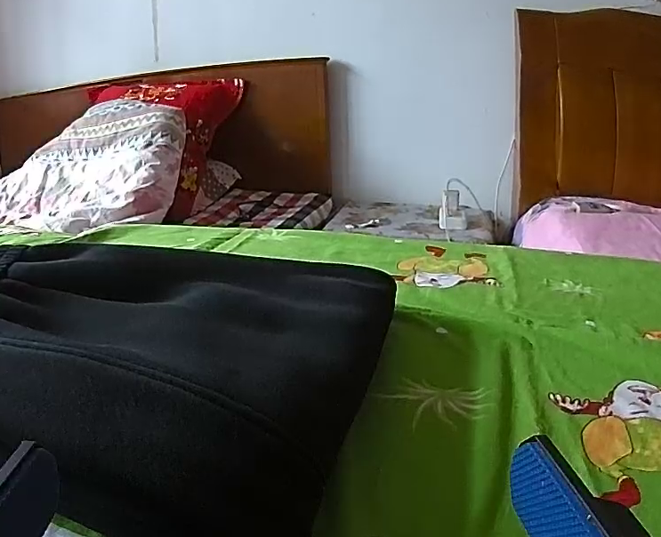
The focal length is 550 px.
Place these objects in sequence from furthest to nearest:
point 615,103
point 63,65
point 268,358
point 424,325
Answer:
point 63,65 > point 615,103 > point 424,325 > point 268,358

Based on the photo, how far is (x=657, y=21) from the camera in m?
1.363

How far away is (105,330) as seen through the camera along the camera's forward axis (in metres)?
0.296

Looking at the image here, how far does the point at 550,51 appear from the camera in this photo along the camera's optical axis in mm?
1464

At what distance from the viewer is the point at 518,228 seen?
150.6 cm

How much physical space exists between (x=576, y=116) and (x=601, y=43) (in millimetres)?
258

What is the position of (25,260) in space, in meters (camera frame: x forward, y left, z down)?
(0.370, 0.229, -0.008)

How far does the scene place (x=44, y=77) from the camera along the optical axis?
198.1cm

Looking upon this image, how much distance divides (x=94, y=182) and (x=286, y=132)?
673mm

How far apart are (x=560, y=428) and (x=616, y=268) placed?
37.1 cm

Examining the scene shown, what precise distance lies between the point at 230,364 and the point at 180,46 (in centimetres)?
185.0

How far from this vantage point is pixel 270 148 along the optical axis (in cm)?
183.6

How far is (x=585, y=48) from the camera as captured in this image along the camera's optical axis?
143.1cm

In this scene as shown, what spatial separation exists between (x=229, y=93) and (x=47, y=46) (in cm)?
91.3

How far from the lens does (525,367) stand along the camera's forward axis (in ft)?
1.224

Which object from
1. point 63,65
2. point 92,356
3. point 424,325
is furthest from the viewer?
point 63,65

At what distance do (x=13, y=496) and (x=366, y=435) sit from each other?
0.761ft

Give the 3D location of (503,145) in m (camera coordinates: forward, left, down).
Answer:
(1.685, -0.560, -0.397)

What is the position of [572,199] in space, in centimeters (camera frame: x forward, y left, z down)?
(141.2, -66.9, -19.4)

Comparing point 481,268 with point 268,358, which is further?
point 481,268

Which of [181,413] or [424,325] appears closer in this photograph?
[181,413]

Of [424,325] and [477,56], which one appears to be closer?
[424,325]

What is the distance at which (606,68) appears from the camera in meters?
1.416
